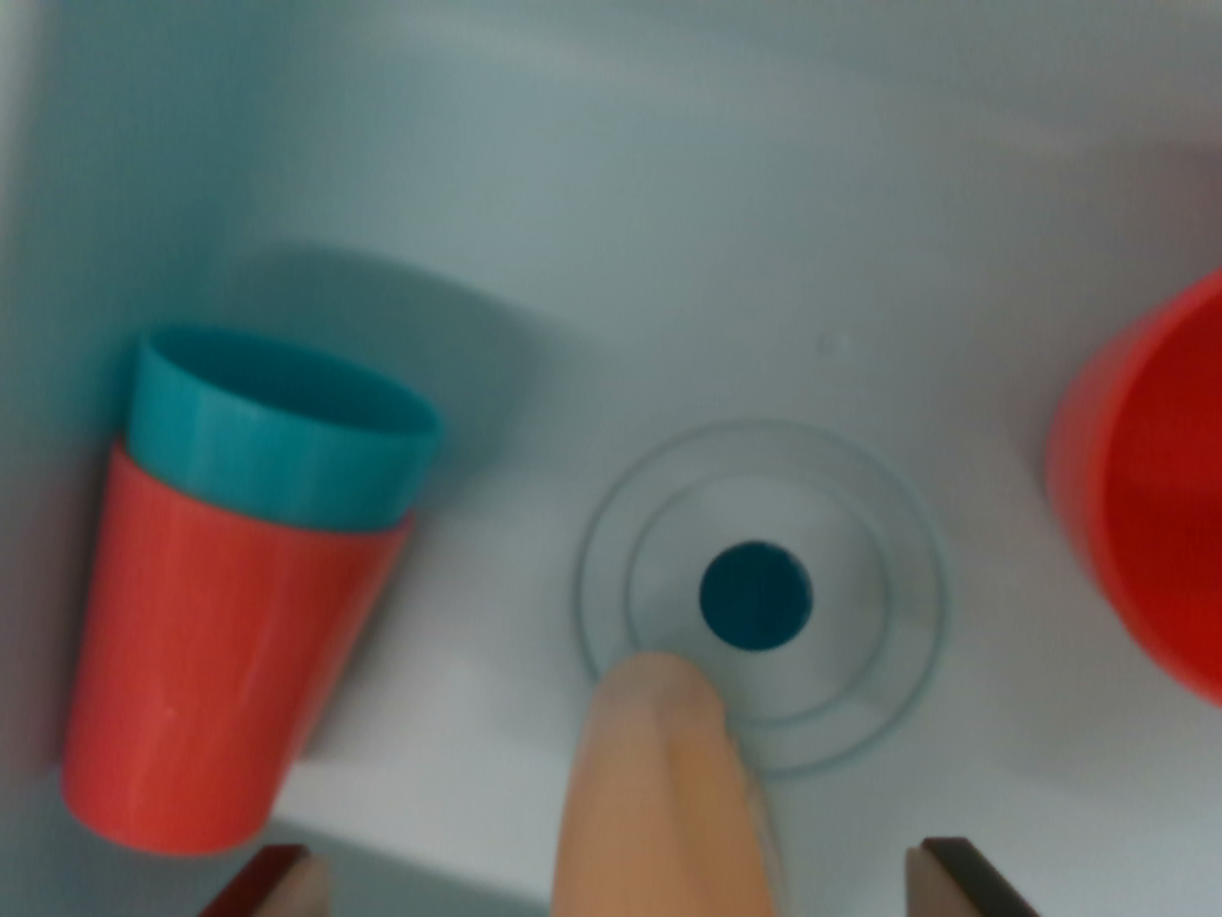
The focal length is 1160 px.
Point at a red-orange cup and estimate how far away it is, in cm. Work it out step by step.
Pixel: (210, 660)
Edges: (84, 635), (325, 697)
Size in the image = sqrt((325 - 84)**2 + (697 - 635)**2) = 249 px
Physical size ~ 3.4 cm
Depth = focal length * physical size / size in the image = 1160 * 3.4 / 249 = 15.8 cm
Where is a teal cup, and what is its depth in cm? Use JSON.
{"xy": [277, 426], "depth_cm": 14.7}
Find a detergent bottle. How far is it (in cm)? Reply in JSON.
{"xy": [661, 793], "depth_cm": 14.2}
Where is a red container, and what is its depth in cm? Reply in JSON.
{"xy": [1156, 509], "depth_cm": 17.7}
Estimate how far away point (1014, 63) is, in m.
0.160
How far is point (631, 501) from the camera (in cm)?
18.7
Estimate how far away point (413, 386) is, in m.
0.186
